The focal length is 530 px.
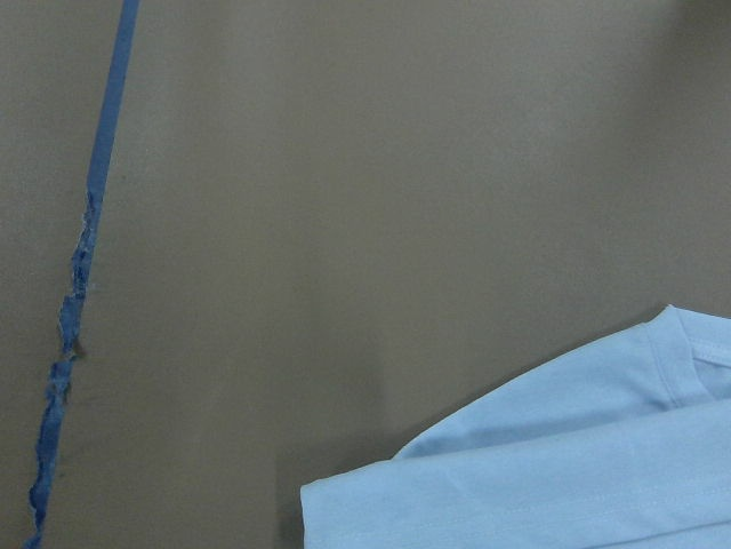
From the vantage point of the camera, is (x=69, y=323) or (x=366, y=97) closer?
(x=69, y=323)

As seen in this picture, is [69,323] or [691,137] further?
[691,137]

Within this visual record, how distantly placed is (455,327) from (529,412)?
5.1cm

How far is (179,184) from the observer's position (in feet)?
0.913

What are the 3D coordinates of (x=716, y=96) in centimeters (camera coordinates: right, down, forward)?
(20.4, -10.5, 30.7)

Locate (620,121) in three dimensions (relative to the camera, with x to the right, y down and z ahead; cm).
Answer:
(14.4, -8.8, 29.9)

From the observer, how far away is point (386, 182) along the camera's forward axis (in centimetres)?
28.3

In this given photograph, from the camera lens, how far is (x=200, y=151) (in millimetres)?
285

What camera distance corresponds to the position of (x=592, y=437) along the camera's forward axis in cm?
24.2

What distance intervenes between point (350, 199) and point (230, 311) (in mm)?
84

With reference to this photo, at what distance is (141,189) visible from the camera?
0.909 ft

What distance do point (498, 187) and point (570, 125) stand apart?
0.193ft

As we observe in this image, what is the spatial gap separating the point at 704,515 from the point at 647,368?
6.6 centimetres

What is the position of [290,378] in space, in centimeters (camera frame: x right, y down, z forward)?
(-3.5, 4.7, 24.9)

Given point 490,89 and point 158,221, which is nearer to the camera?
point 158,221

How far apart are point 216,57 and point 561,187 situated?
20.6 cm

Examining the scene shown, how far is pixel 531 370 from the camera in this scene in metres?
0.253

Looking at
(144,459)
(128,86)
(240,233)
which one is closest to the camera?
(144,459)

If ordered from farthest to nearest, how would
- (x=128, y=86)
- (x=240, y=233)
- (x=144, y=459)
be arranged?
(x=128, y=86), (x=240, y=233), (x=144, y=459)

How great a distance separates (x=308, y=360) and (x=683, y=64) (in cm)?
27.9

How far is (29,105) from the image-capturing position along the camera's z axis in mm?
291

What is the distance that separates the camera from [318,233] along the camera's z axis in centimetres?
27.2

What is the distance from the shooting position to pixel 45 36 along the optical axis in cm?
30.6
